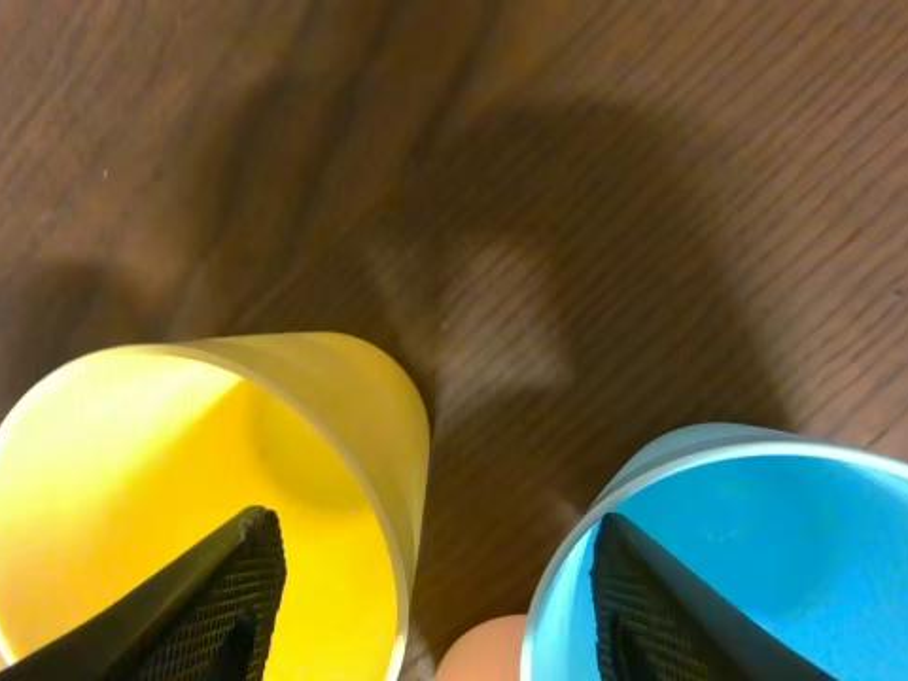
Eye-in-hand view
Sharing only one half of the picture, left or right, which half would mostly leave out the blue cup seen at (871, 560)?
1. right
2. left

2

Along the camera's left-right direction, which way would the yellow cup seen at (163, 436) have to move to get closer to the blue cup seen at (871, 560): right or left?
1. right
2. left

1

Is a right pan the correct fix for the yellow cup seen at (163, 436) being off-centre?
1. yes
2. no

2

